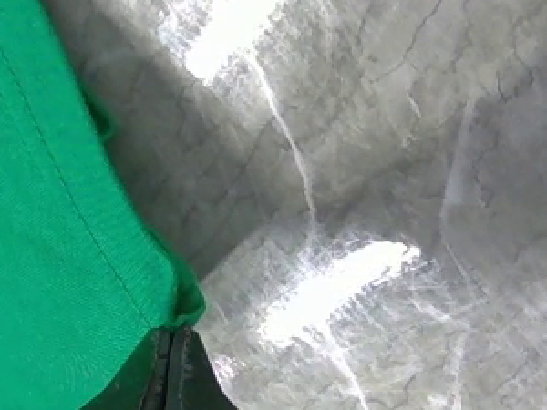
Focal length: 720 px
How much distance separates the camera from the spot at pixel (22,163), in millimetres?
178 millimetres, roughly.
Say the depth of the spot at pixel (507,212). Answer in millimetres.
Somewhere near 144 millimetres.
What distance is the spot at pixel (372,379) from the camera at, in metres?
Depth: 0.173 metres.
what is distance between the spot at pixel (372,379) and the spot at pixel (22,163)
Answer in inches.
About 4.0 inches.
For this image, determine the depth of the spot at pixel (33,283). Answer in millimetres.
196 millimetres or so.
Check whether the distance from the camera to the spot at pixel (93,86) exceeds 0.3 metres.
nope
